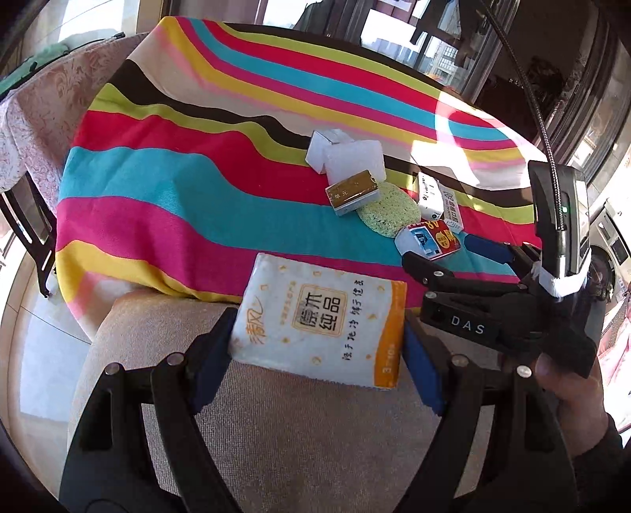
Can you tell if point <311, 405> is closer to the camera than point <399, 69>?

Yep.

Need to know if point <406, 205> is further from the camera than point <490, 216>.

Nope.

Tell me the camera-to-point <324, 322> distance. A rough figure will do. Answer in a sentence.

Point <324, 322> sits 10 cm from the camera.

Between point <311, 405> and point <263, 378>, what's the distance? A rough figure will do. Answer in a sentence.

Point <263, 378> lies at a distance from point <311, 405> of about 3 cm.

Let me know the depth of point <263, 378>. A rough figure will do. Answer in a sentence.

Point <263, 378> is at a depth of 12 cm.

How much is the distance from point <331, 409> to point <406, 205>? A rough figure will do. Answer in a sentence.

Going straight from point <331, 409> to point <406, 205> covers 21 cm.

